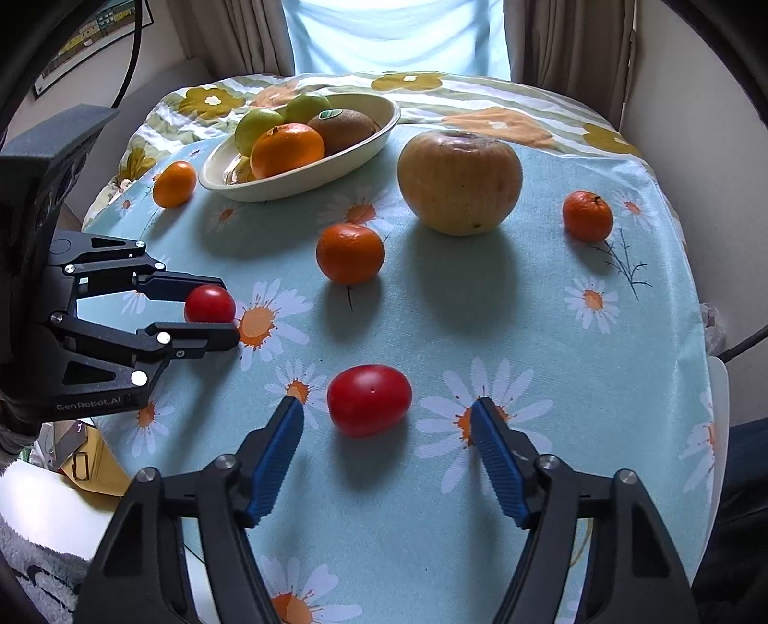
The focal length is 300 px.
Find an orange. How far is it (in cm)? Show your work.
Location: (350, 252)
Opposite edges: (316, 246), (383, 262)
Size in pixels = √((383 - 316)² + (262 - 246)²) = 69 px
True size ≈ 3.5 cm
Depth = focal length · true size / size in pixels = 300 · 3.5 / 69 = 15.2 cm
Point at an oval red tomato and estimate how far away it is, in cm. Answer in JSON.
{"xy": [369, 397], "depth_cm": 10.9}
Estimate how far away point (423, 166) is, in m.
0.133
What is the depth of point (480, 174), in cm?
12.4
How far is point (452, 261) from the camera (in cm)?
16.5
